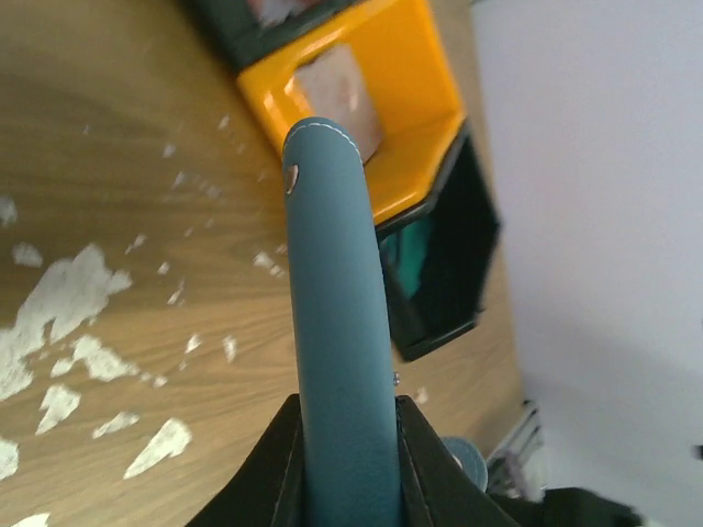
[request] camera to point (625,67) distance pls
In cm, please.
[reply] around 63.3 centimetres
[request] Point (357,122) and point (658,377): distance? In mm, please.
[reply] around 589 millimetres
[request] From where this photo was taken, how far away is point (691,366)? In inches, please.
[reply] around 23.7 inches
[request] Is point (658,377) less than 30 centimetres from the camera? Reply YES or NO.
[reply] NO
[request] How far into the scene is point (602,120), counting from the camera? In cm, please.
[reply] around 65.1 centimetres
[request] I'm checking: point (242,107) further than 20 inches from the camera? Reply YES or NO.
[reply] NO
